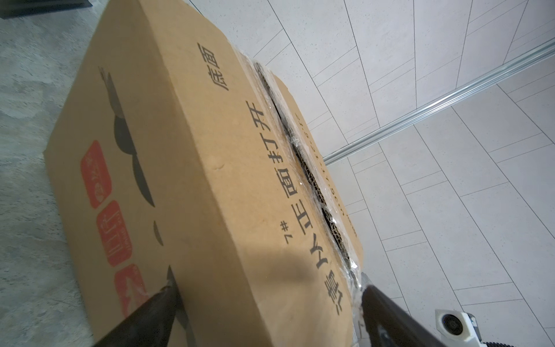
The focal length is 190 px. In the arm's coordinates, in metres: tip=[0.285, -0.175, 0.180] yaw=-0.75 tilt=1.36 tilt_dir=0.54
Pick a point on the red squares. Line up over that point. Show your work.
Red squares: pixel (103, 193)
Spot straight below the gripper: (267, 296)
Offset right in the picture: about -0.071 m
Offset up in the picture: about 0.060 m
Picture right, in the arm's axes = (cos(yaw), sin(yaw)) = (cos(-0.75), sin(-0.75)) = (0.732, -0.682)
Picture up, in the arm's axes = (-sin(yaw), cos(yaw)) = (0.682, 0.732)
Move = offset right * picture right + offset up * picture up = -0.071 * (0.732, -0.682) + 0.060 * (0.682, 0.732) = (-0.011, 0.092) m
New position = tip + move = (0.285, -0.175) + (-0.011, 0.092) = (0.274, -0.083) m
Length of the move = sqrt((-0.011)^2 + 0.092^2) = 0.093 m
Lined up before moving (within 0.02 m)? 0.093 >= 0.02, so no
